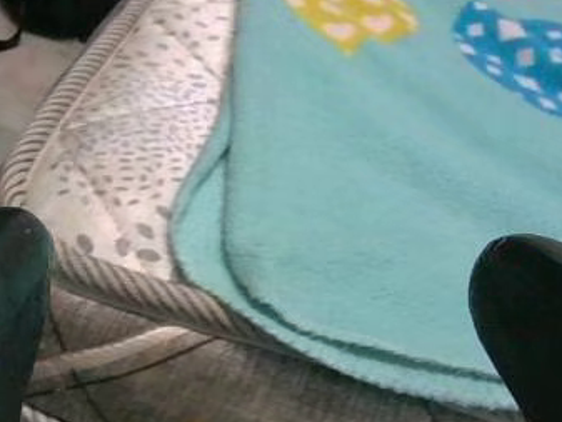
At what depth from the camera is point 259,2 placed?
41.6 cm

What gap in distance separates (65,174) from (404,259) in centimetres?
14.2

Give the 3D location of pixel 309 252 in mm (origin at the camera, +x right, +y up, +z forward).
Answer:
(11, -16, 263)

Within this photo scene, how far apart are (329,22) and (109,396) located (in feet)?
0.94

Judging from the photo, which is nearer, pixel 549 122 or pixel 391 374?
pixel 391 374

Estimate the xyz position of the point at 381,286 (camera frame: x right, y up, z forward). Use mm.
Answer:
(38, -29, 263)

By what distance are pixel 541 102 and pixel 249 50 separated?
199 millimetres

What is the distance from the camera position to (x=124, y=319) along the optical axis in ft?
0.76

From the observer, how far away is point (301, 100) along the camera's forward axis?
34.8 cm

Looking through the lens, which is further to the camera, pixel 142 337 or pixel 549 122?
pixel 549 122

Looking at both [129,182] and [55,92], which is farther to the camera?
[55,92]

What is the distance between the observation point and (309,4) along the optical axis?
444mm

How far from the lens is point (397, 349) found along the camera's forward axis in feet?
0.78

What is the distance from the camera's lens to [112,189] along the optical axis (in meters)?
0.26

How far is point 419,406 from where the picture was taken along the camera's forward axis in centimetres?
24.3

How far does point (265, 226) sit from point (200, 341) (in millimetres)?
56

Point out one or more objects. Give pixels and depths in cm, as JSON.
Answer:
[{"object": "blanket", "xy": [205, 207], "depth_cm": 26.7}]

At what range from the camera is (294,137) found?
12.64 inches
